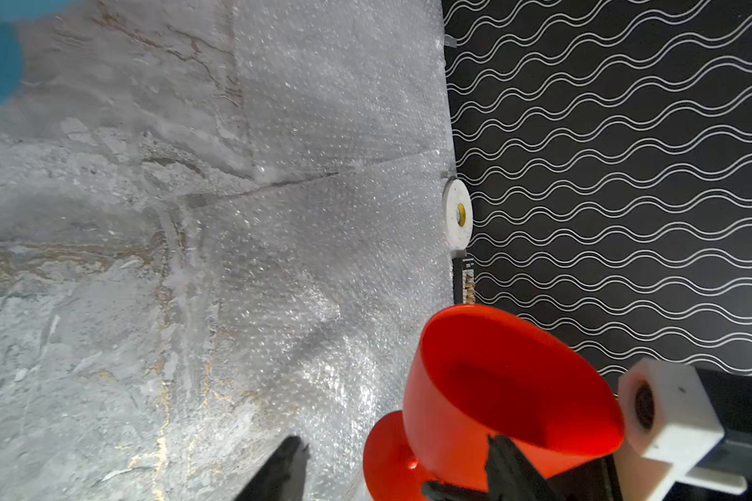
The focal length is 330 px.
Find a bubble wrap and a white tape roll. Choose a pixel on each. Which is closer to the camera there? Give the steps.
Bubble wrap: at (195, 256), depth ≈ 23.8 cm
White tape roll: at (456, 201), depth ≈ 59.9 cm
Compare the depths: 23.8 < 59.9
Closer: bubble wrap
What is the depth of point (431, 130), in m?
0.522
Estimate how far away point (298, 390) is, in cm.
31.4
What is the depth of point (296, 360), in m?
0.311
